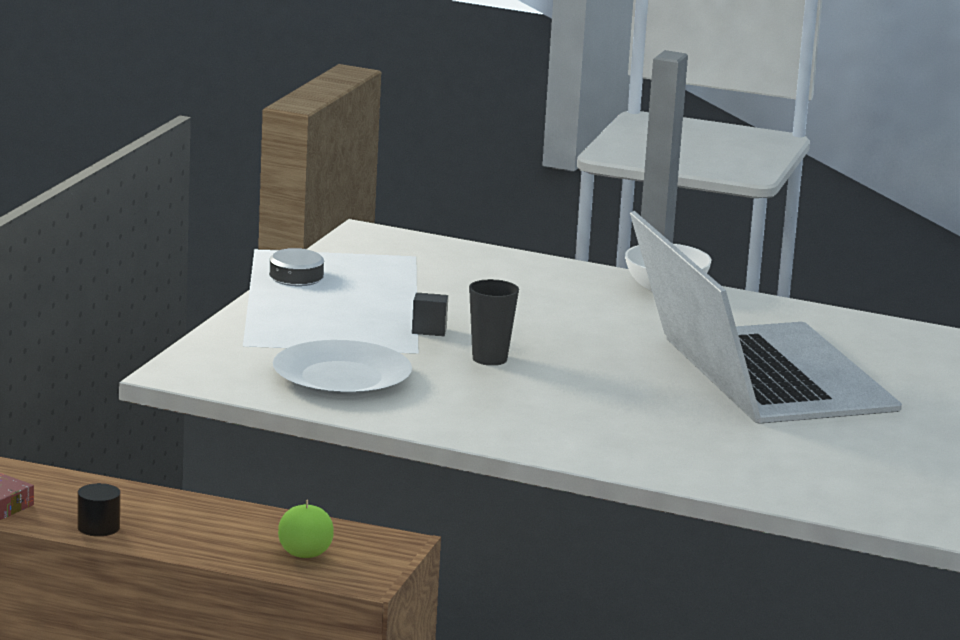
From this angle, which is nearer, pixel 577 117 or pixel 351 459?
pixel 351 459

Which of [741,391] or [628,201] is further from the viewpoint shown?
[628,201]

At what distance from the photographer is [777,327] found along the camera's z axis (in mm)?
4653

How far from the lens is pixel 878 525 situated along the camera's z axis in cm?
401.6

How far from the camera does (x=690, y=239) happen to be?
7520mm

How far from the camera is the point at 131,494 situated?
148.64 inches

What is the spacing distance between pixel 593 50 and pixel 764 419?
3.716 meters

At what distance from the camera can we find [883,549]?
13.088ft

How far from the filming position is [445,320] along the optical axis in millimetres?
4563

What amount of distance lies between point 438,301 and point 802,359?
21.52 inches

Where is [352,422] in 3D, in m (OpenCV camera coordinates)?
(-0.177, 0.142, 4.245)

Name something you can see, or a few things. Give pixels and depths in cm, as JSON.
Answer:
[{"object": "laptop", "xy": [773, 352], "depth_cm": 455.0}, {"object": "cup", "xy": [492, 319], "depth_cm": 444.0}]

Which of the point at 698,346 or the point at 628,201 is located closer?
the point at 698,346

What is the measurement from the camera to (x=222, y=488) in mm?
5971

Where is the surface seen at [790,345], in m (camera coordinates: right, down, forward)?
(0.465, 0.038, 4.584)

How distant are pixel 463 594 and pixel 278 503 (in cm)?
51.0

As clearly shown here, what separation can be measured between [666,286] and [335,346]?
1.617 ft

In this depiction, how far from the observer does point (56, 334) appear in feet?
15.715
